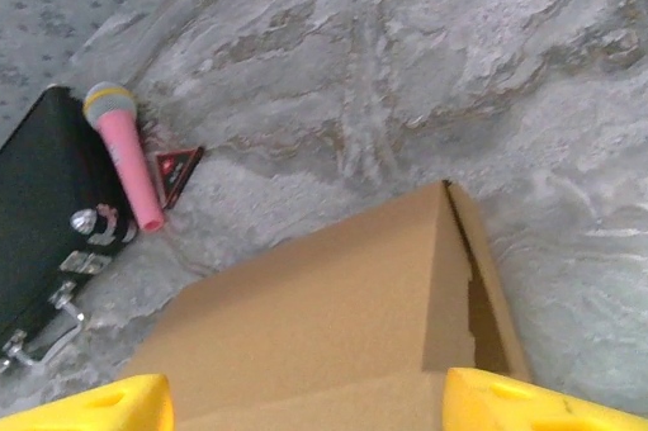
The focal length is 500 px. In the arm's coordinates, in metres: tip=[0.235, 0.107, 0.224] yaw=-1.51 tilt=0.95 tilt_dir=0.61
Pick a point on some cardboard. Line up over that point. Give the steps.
Cardboard: pixel (304, 356)
Spot straight below the gripper: (551, 377)
Offset right in the picture ≈ -0.070 m
Offset up in the picture ≈ 0.011 m
Picture right, in the arm's axes = (cos(yaw), sin(yaw)) = (cos(-1.51), sin(-1.51)) = (0.061, -0.998)
Picture up, in the arm's axes = (-sin(yaw), cos(yaw)) = (0.998, 0.061)
Move = offset right × picture right + offset up × picture up = -0.070 × (0.061, -0.998) + 0.011 × (0.998, 0.061) = (0.007, 0.071) m
New position = tip + move = (0.235, 0.107) + (0.007, 0.071) = (0.242, 0.178) m
Length of the move = √(0.007² + 0.071²) = 0.071 m
Lined up to begin with (within 0.02 m)? 0.071 ≥ 0.02, so no
